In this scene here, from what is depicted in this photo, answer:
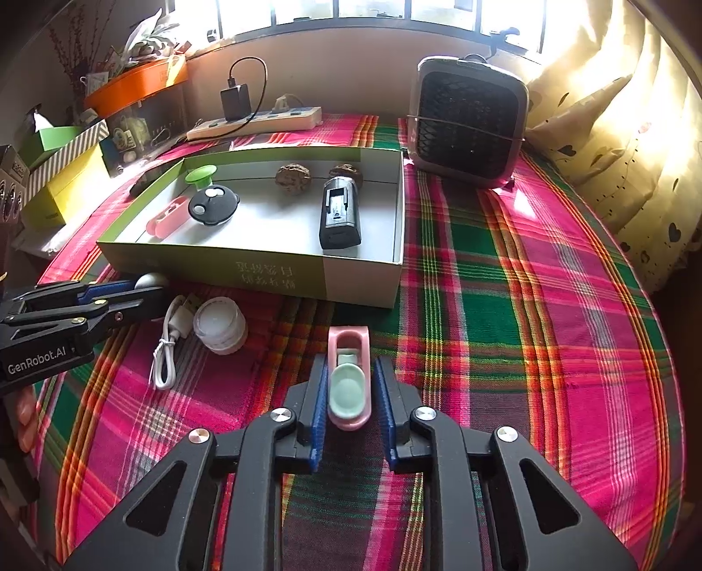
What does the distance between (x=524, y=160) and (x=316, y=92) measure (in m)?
0.429

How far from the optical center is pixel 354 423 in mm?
97

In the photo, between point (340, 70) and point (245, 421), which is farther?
point (340, 70)

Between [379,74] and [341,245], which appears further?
[379,74]

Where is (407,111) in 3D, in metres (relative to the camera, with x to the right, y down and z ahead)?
(0.119, -0.369, 0.445)

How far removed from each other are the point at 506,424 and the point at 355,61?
59.9 centimetres

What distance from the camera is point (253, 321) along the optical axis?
0.484 feet

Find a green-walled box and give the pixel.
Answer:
[281, 275]

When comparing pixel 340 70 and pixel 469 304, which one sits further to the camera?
pixel 340 70

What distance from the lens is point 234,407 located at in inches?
4.57

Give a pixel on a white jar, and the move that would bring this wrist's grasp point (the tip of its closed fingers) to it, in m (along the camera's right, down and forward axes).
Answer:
(220, 325), offset (-0.066, -0.021, -0.004)

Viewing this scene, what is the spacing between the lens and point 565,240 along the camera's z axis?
19.9cm

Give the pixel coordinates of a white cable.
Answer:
(169,347)

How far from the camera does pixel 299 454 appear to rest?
66mm

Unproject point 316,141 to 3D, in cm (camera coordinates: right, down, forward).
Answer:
(-4.5, -20.7, 32.3)

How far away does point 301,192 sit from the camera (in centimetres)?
22.5

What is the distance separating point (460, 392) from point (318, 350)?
2.98 inches

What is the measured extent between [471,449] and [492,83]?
270mm

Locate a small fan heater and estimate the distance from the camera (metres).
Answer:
[467,121], 0.196 metres

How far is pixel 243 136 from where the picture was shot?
38.1cm

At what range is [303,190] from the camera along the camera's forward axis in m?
0.223
